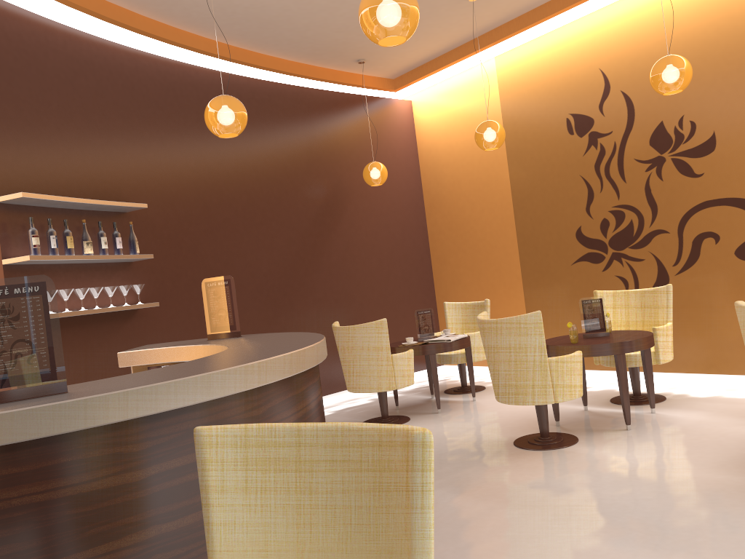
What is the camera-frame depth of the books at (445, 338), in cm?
656.2
